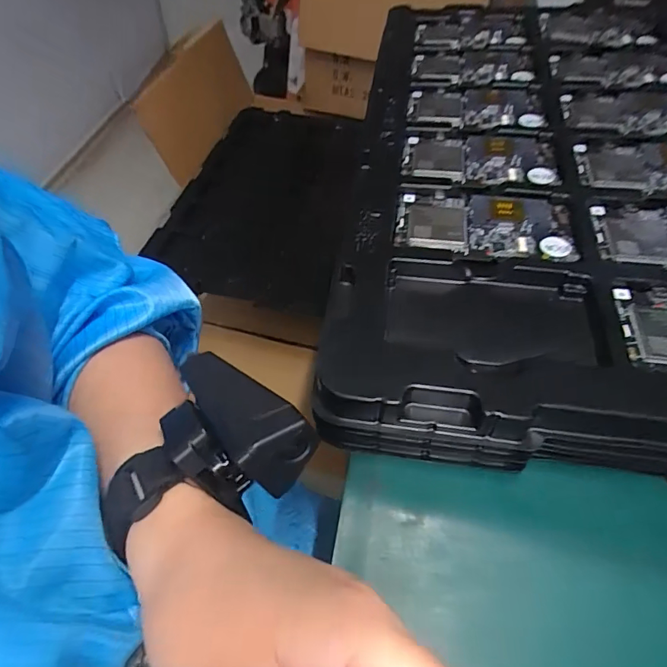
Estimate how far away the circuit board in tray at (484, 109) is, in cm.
45.1
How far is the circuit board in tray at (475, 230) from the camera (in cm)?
34.5
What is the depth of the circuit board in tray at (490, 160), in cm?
39.7
